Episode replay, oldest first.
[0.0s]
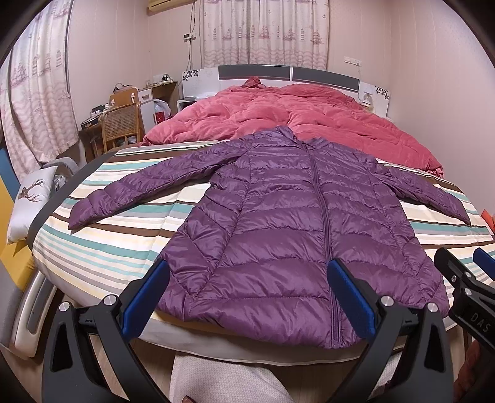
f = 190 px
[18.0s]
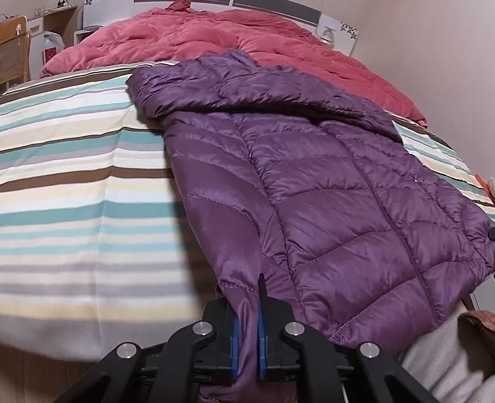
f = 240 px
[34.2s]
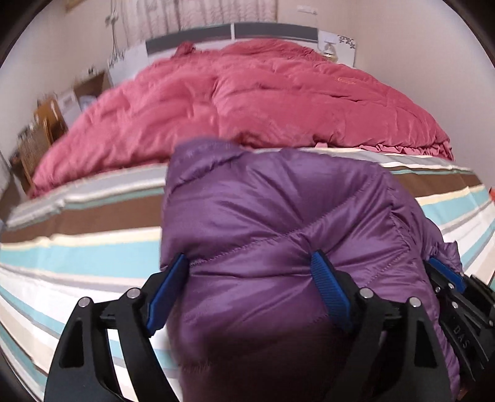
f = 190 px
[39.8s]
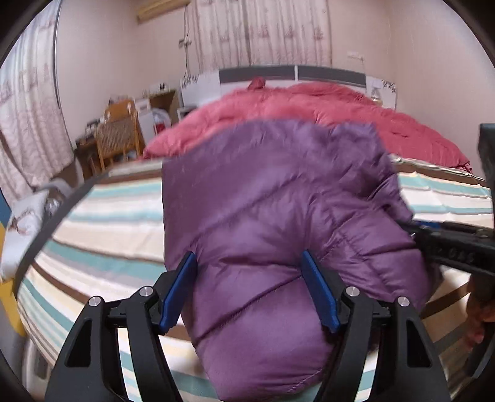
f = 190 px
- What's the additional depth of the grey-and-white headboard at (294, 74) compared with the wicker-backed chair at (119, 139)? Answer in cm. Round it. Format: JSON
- {"estimate_cm": 76}
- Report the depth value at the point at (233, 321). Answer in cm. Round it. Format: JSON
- {"estimate_cm": 9}
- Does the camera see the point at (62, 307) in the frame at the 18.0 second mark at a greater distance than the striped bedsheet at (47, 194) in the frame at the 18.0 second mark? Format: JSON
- {"estimate": false}
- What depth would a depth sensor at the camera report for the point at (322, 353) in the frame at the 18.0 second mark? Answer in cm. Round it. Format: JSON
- {"estimate_cm": 6}
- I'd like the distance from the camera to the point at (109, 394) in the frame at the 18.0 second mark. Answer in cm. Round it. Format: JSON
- {"estimate_cm": 4}
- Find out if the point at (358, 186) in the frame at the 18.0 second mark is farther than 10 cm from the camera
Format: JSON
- {"estimate": true}
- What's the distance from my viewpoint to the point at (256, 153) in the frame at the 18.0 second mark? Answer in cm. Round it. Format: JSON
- {"estimate_cm": 24}
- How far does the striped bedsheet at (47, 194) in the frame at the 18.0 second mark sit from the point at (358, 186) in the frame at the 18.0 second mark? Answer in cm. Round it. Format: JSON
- {"estimate_cm": 33}
